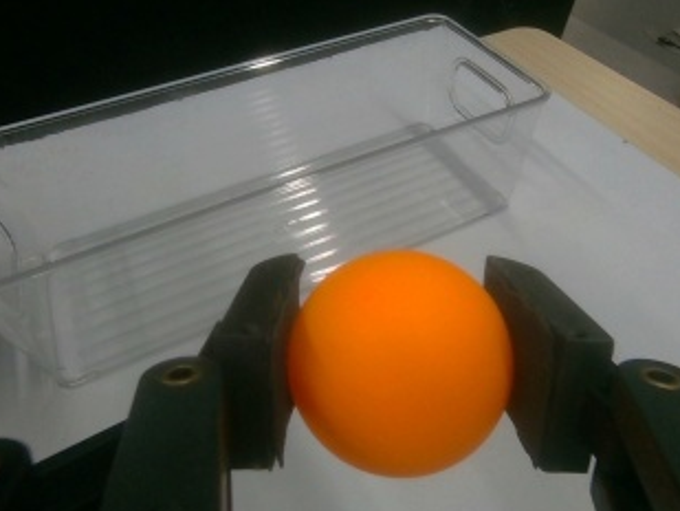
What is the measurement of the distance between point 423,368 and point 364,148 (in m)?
0.266

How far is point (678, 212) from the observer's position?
0.271 m

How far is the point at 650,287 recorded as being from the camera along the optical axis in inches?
9.41

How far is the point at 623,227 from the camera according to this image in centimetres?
26.4

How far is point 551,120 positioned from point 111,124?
0.277 metres

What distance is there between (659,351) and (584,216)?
0.086m

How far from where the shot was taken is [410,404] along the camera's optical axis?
64mm

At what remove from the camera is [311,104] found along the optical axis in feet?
0.919

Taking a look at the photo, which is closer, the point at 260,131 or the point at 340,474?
the point at 340,474

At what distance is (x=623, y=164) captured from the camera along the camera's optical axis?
0.299m

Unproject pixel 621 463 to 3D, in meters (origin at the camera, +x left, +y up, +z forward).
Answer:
(-0.038, -0.028, 0.063)

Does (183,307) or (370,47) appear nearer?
(183,307)

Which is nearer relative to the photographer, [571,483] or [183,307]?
[571,483]

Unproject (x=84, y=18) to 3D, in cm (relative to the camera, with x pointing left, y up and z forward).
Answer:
(52.0, 48.3, 98.0)

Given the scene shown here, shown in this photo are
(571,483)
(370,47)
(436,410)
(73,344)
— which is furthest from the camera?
(370,47)

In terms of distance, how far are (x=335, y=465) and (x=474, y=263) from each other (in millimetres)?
125

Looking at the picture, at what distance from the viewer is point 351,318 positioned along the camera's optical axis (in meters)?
0.068

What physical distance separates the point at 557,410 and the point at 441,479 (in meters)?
0.133

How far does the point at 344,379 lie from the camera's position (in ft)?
0.220

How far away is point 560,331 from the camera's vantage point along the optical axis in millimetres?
68

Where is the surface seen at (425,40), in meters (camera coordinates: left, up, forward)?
(-0.050, 0.126, 0.280)

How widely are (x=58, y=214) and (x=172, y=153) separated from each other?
0.223 feet

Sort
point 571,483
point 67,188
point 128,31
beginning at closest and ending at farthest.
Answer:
point 571,483
point 67,188
point 128,31
